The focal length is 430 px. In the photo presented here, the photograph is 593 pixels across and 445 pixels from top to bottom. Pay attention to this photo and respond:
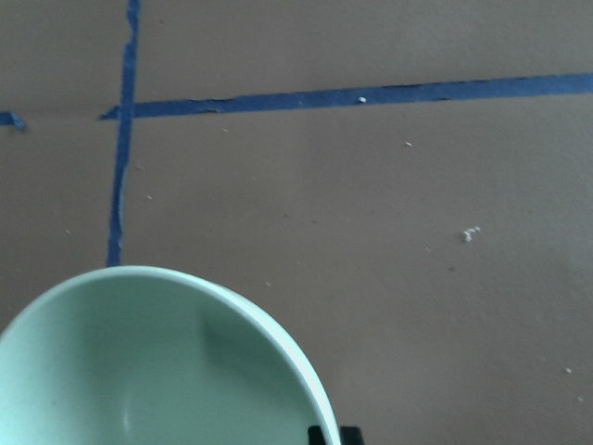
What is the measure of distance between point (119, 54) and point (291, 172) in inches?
5.55

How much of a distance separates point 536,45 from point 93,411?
0.274 meters

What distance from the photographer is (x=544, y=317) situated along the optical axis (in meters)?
0.203

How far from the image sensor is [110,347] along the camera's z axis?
186 mm

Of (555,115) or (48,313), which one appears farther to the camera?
(555,115)

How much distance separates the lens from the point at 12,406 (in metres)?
0.171

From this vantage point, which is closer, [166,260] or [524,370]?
[524,370]

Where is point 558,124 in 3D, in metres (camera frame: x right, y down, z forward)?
(0.128, -0.047, 0.210)

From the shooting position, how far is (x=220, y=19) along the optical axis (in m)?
0.260

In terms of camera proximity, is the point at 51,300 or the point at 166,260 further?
the point at 166,260

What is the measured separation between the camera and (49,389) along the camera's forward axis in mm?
179

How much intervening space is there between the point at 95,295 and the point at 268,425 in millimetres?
93

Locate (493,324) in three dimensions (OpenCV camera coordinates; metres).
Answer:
(0.095, 0.050, 0.207)

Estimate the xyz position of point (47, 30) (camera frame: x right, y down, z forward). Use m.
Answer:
(-0.171, -0.130, 0.291)

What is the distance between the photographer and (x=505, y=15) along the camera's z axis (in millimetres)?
221

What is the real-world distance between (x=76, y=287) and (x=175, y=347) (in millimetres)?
49

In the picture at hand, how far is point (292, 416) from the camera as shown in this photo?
0.190m

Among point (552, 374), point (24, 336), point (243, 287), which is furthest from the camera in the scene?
point (243, 287)

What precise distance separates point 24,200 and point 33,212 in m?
0.011

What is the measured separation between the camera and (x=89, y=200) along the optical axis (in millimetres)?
269

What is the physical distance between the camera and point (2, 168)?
28.8cm

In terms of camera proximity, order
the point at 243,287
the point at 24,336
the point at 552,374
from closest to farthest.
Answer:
1. the point at 24,336
2. the point at 552,374
3. the point at 243,287

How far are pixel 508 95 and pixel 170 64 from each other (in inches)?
7.66
